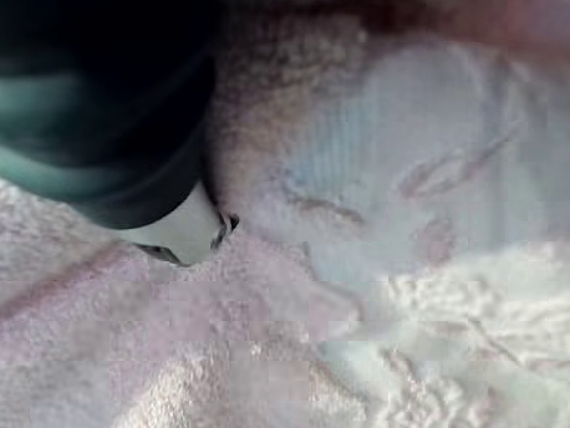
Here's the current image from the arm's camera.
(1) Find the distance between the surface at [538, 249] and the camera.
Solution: roughly 3.8 inches
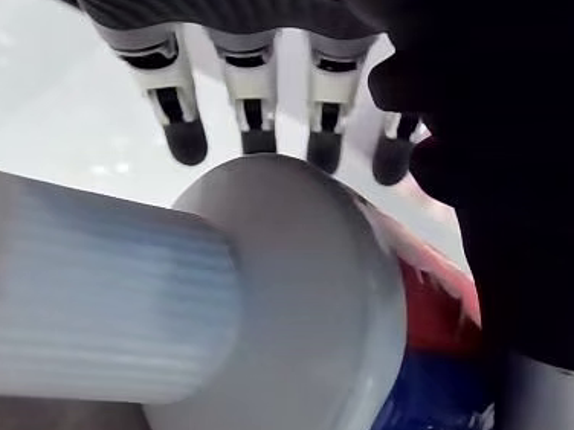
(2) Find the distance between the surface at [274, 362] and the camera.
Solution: roughly 2.8 inches
